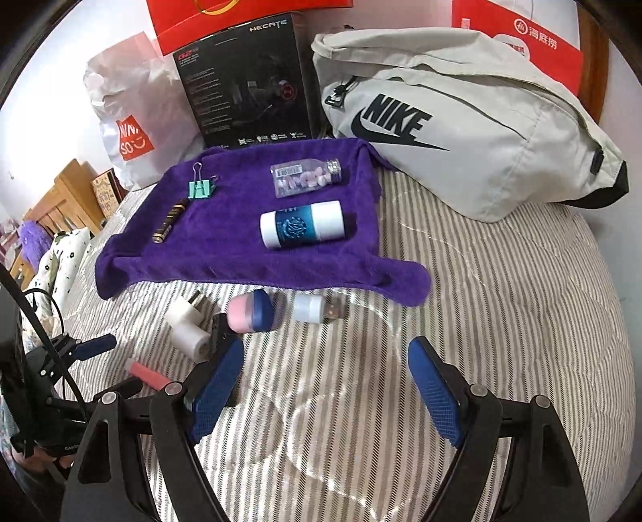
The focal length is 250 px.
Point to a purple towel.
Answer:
[240,249]

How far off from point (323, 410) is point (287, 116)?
39.8 centimetres

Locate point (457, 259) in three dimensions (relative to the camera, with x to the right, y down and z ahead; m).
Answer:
(0.128, -0.013, 0.216)

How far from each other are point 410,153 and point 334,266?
0.549ft

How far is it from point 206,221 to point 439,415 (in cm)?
31.1

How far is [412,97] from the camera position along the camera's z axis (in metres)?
0.206

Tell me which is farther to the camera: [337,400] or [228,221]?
[228,221]

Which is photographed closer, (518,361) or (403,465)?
(403,465)

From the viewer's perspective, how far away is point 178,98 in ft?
0.965

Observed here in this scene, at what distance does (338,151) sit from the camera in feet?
0.976

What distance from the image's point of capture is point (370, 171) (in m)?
0.251

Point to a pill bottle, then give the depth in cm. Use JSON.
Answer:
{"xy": [304, 176], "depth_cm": 26.6}

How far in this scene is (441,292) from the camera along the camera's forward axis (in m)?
0.199

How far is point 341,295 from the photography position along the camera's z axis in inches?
8.26

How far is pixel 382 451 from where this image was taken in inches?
5.33

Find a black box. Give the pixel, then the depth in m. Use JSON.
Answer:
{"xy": [244, 88], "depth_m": 0.292}

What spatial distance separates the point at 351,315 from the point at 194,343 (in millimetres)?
130

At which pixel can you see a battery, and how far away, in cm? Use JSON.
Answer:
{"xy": [171, 221], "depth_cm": 28.7}

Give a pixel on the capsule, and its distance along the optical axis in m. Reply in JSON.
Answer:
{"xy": [249, 311], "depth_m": 0.191}

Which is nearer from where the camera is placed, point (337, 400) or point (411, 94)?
point (337, 400)

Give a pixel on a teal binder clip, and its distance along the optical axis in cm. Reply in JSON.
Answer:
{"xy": [200, 186], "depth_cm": 30.8}

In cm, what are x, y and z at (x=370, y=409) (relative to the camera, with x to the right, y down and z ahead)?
(3.1, 9.6, 15.5)

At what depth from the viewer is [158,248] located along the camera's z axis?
272 millimetres
